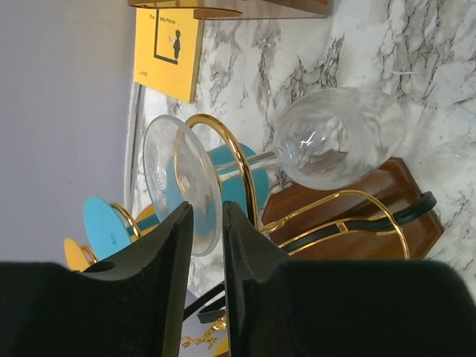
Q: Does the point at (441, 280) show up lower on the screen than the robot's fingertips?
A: Yes
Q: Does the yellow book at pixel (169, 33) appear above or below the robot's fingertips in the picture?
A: Above
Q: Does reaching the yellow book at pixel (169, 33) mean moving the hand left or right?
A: Left
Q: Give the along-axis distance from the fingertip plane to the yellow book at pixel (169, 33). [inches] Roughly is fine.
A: Approx. 16 in
